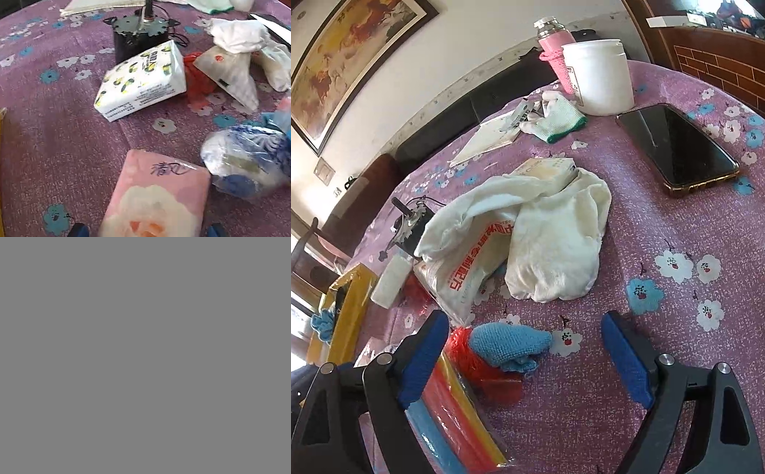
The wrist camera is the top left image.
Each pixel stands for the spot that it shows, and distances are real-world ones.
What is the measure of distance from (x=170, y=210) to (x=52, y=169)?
10.4cm

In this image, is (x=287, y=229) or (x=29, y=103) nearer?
(x=287, y=229)

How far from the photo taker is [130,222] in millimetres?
102

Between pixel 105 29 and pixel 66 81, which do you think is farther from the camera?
pixel 105 29

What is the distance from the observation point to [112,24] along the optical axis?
21.0cm

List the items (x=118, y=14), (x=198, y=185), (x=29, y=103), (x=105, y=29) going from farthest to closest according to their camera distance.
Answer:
1. (x=118, y=14)
2. (x=105, y=29)
3. (x=29, y=103)
4. (x=198, y=185)

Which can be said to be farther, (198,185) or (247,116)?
(247,116)

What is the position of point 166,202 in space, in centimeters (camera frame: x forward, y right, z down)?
(10.8, 1.1, 4.4)

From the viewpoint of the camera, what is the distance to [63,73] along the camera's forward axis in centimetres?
24.5

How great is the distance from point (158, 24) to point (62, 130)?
138 mm

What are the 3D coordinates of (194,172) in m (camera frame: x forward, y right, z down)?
(0.121, 0.029, 0.031)

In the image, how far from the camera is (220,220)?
12.7cm

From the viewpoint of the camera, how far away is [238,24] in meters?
0.185

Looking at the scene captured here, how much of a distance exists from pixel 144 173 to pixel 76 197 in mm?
59

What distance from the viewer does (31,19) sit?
0.429 m

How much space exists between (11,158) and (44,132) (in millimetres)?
40

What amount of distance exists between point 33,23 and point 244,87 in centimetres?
44.3

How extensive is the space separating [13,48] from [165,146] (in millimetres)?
340

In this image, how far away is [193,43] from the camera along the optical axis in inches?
11.10

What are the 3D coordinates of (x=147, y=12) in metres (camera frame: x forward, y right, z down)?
(0.206, 0.001, -0.111)

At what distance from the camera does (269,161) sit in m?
0.128

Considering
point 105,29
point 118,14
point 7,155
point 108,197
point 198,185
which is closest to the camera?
point 198,185

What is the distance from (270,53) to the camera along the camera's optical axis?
22.9cm
